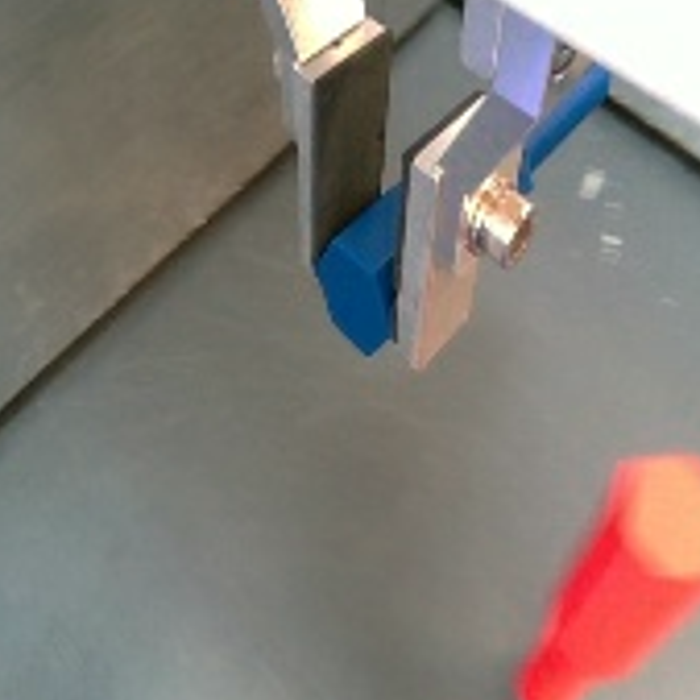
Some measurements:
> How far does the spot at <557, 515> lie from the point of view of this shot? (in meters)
approx. 0.239 m
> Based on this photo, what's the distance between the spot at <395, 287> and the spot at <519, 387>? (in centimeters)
approx. 12.5 cm
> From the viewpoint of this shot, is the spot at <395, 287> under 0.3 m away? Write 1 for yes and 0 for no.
1
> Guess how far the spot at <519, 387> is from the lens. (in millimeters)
approx. 264 mm
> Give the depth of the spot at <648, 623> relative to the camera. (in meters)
approx. 0.138 m
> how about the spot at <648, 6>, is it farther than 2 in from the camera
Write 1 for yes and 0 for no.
1
